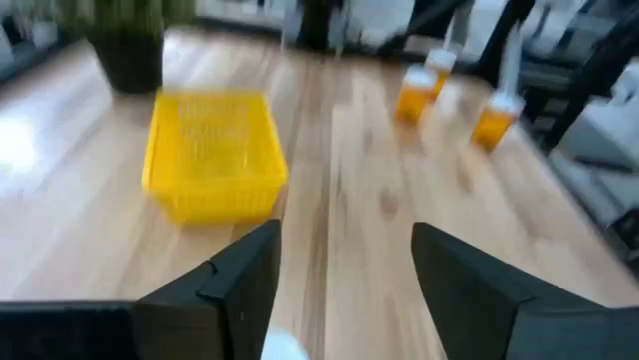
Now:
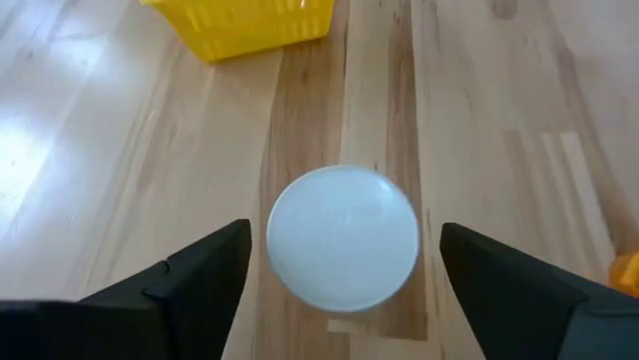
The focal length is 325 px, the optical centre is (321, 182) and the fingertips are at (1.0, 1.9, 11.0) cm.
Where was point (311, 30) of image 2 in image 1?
[258, 210]
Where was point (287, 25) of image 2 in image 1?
[241, 206]
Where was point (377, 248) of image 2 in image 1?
out of view
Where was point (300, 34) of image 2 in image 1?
[249, 212]
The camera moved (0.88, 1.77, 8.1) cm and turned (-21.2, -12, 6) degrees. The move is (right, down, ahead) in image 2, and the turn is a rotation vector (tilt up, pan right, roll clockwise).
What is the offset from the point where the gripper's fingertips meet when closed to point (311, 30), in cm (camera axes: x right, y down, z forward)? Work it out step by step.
Match in image 1: (258, 210)
Lens distortion: small
Without the rotation = (258, 210) rotated by (21.2, 12, -6) degrees = (323, 91)
Shift in y = 91 - 30 = 61 px
Pixels from centre = 91 - 182 = -91 px
Depth = (focal length * move down - pixels from centre * move ahead) / shift = (325 * 1.77 - (-91) * 8.1) / 61 = (575.25 - (-737.1)) / 61 = 1312.35 / 61 = 21.5 cm
Right of the camera = (x - centre x) * depth / focal length = (311 - 321) * 21.5 / 325 = -0.7 cm
Down from the camera = (y - centre y) * depth / focal length = (30 - 182) * 21.5 / 325 = -10.1 cm
Offset = (right, down, depth) - fingertips = (-0.7, -10.1, 21.5) - (1.0, 1.9, 11.0) = (-1.7, -12.0, 10.5) cm
Would closing now pinch that exact spot? no
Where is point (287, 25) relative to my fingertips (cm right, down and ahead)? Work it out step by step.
Match in image 1: (241, 206)
Lens distortion: small
Without the rotation = (241, 206) rotated by (21.2, 12, -6) degrees = (306, 89)
Shift in y = 89 - 25 = 64 px
Pixels from centre = 89 - 182 = -93 px
Depth = (focal length * move down - pixels from centre * move ahead) / shift = (325 * 1.77 - (-93) * 8.1) / 64 = (575.25 - (-753.3)) / 64 = 1328.55 / 64 = 20.8 cm
Right of the camera = (x - centre x) * depth / focal length = (287 - 321) * 20.8 / 325 = -2.2 cm
Down from the camera = (y - centre y) * depth / focal length = (25 - 182) * 20.8 / 325 = -10.0 cm
Offset = (right, down, depth) - fingertips = (-2.2, -10.0, 20.8) - (1.0, 1.9, 11.0) = (-3.2, -11.9, 9.8) cm
Would closing now pinch that exact spot? no
